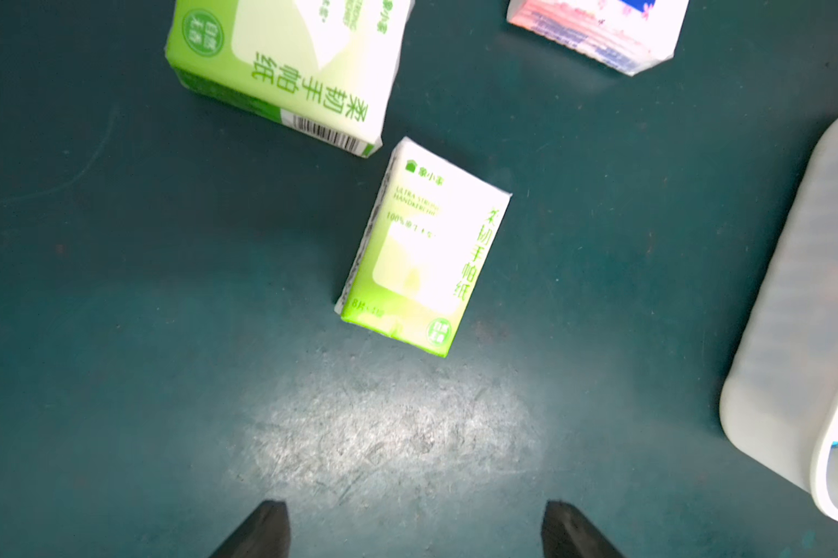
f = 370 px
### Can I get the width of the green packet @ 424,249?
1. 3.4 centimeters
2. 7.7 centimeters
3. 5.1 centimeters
3

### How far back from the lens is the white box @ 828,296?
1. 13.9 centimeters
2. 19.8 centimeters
2

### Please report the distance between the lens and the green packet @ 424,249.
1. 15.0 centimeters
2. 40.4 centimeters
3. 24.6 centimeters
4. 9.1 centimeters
1

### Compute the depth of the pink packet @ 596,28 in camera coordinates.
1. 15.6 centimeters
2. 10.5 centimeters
1

